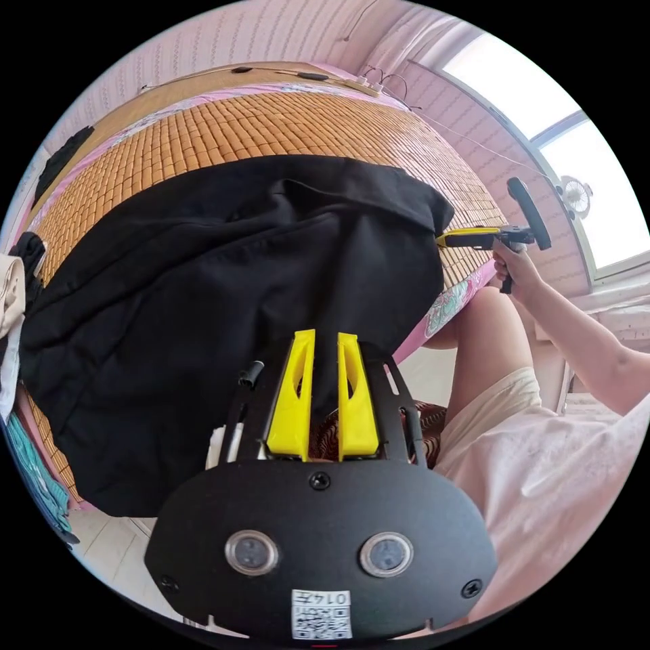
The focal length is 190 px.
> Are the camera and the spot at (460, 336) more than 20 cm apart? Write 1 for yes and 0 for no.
1
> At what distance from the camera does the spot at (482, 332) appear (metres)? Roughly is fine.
About 0.38 m from the camera.
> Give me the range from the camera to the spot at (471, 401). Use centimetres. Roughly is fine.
31 cm.
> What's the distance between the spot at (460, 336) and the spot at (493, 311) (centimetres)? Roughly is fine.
Approximately 12 cm.
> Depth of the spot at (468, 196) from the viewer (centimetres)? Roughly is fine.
Around 51 cm.
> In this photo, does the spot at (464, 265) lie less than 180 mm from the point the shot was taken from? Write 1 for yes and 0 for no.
0
